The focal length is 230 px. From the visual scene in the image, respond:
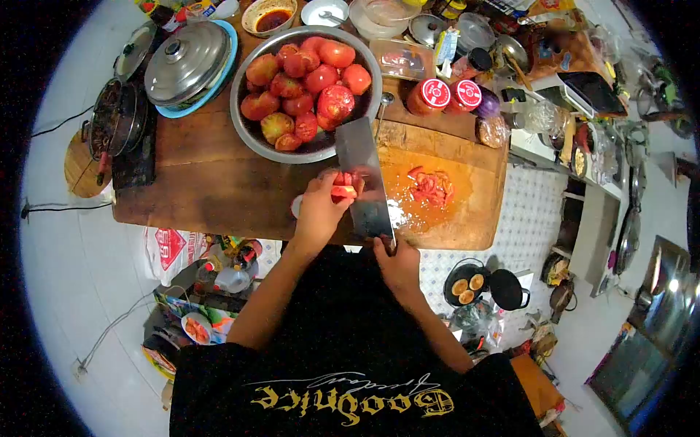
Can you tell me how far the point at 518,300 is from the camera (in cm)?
115.7

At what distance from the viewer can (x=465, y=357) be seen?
0.326 m

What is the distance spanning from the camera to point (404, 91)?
1.661 feet

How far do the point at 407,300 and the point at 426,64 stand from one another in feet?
1.775

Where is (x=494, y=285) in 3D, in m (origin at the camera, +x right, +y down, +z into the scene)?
(0.937, 0.445, 1.366)

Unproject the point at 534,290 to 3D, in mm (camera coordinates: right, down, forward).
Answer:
(1656, 656, 1629)

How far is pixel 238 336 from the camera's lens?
273 mm

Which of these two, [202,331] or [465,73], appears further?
[202,331]

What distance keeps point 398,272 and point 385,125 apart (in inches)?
13.61

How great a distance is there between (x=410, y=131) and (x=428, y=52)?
0.226 meters

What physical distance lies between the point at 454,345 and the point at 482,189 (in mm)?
432

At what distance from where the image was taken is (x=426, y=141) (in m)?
0.522

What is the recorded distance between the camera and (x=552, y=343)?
157.4cm

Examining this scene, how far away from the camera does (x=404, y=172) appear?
1.771 feet

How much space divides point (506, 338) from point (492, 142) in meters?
2.158

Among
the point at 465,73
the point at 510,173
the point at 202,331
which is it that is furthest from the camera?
the point at 510,173

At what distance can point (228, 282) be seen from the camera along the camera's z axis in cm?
103.6

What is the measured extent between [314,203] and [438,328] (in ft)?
0.981

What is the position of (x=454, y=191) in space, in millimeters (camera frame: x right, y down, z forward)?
(245, -85, 562)

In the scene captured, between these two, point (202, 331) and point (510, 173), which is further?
point (510, 173)

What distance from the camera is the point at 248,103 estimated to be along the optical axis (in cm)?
39.9

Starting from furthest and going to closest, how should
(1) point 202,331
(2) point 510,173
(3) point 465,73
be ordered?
(2) point 510,173 > (1) point 202,331 > (3) point 465,73
